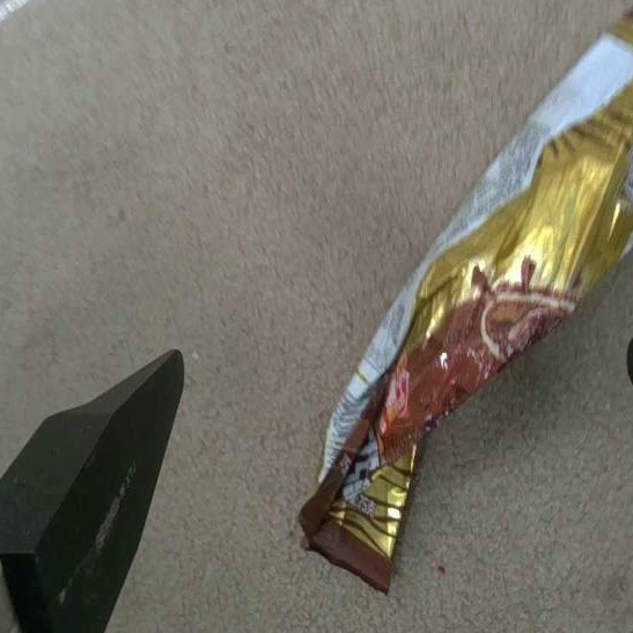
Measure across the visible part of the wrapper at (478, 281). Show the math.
Actual size ≈ 4.4 cm
Edges: (431, 246), (547, 332)
Size in pixels = √((547 - 431)² + (332 - 246)²) = 144 px
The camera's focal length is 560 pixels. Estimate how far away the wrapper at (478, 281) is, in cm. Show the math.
Distance from the camera = focal length · actual size / size in pixels = 560 · 4.4 / 144 = 17.1 cm
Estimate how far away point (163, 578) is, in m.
0.251
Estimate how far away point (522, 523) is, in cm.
20.8
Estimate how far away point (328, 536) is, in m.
0.215
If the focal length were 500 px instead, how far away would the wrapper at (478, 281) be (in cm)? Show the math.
Distance from the camera = focal length · actual size / size in pixels = 500 · 4.4 / 144 = 15.3 cm
